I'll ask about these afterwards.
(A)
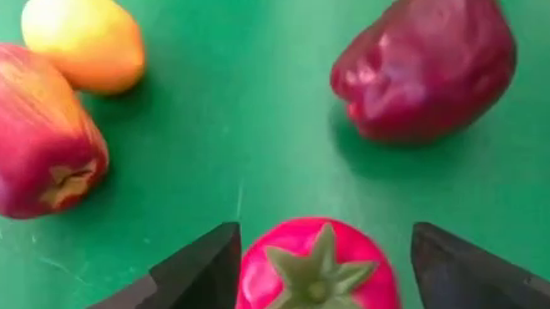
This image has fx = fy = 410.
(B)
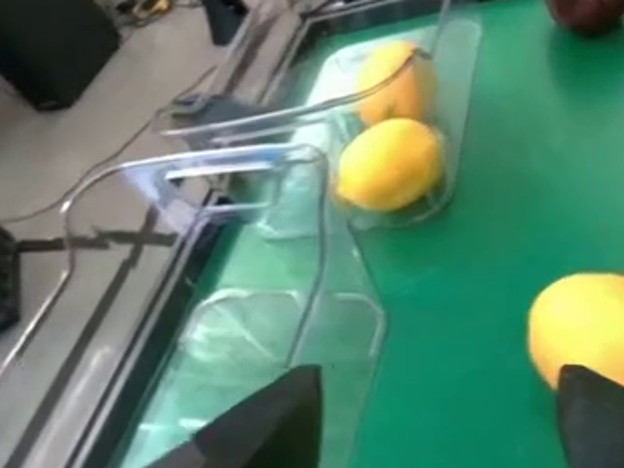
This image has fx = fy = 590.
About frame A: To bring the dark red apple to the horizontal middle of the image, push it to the right.
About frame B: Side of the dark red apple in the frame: right.
